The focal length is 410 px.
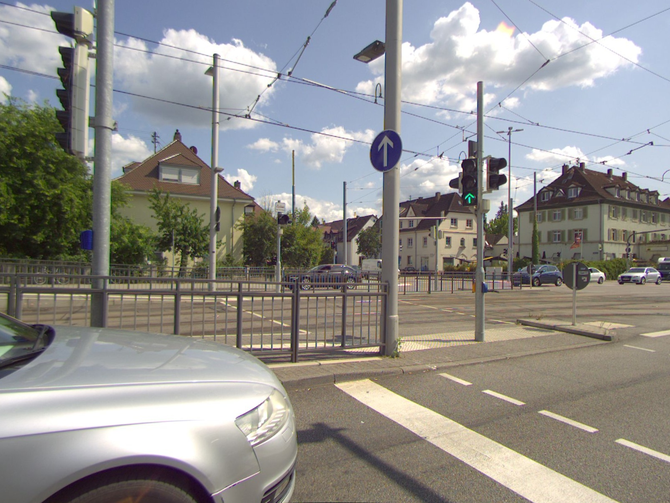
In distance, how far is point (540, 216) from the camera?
205 feet

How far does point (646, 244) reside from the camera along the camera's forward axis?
58292 mm

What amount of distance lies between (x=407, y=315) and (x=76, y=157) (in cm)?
765

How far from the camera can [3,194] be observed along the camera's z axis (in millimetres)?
21174

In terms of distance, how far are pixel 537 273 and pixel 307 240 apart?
1899cm

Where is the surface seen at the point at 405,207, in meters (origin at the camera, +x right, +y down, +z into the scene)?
(12.44, -7.44, 72.28)

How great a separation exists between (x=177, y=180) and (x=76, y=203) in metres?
9.02

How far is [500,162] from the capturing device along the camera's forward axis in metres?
7.12

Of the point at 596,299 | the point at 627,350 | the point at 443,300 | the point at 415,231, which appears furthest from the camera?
the point at 415,231

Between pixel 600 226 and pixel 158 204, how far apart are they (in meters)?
55.0

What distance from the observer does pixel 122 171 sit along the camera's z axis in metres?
29.7

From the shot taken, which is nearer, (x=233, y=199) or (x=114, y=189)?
(x=114, y=189)

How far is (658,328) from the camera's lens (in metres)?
8.91

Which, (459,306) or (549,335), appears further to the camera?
(459,306)

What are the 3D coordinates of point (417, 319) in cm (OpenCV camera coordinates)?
(199, 156, 988)

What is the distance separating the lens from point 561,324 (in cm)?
858

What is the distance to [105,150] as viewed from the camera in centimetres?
430

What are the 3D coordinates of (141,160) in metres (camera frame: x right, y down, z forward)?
(-14.45, -6.55, 30.99)

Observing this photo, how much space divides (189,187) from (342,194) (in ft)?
38.2

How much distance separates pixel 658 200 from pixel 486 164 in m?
76.4

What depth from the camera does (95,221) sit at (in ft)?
13.8

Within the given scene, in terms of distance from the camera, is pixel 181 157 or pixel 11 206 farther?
pixel 181 157

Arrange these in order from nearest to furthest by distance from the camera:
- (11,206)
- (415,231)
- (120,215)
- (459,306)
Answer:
(459,306), (11,206), (120,215), (415,231)
